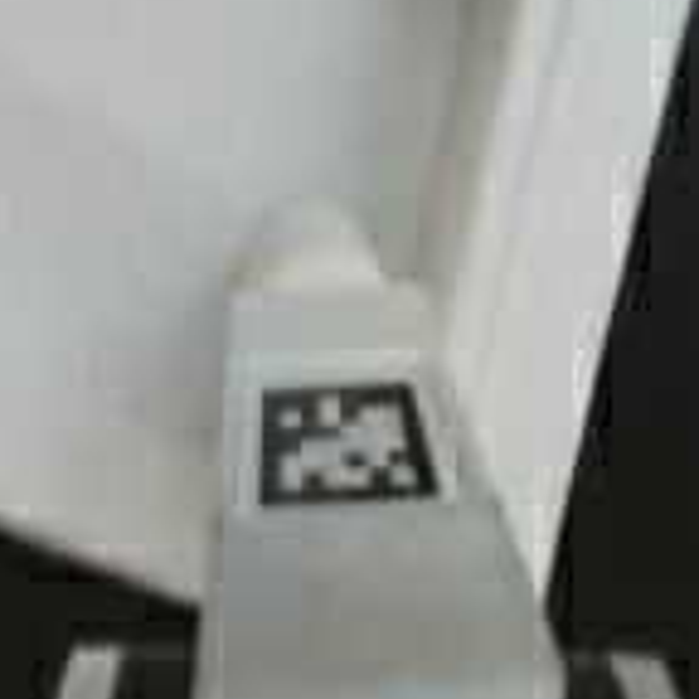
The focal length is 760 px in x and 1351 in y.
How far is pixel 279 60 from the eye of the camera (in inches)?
5.76

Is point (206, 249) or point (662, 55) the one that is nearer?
point (662, 55)

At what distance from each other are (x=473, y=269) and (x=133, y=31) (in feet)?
0.222

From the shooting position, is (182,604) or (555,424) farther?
(182,604)

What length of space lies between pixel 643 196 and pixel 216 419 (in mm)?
94

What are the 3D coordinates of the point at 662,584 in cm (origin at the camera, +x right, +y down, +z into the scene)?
(7.2, 3.1, 18.4)

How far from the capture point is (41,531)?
0.422ft

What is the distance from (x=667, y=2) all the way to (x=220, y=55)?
0.257 ft

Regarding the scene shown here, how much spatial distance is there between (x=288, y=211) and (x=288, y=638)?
0.089 m

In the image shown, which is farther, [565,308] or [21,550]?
[21,550]

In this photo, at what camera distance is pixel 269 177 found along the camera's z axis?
150 millimetres

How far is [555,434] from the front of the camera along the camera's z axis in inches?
5.50

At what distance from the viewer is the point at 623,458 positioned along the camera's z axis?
0.579 feet

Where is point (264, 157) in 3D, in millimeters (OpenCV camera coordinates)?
(-17, -21, 149)

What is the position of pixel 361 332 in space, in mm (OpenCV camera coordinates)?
(2, -1, 104)

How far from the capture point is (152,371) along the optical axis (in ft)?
0.502

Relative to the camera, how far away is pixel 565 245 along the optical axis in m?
0.133

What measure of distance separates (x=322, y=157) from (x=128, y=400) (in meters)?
0.048

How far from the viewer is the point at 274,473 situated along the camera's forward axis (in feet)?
0.273

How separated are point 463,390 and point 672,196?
0.062 metres

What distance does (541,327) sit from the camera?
0.136 meters
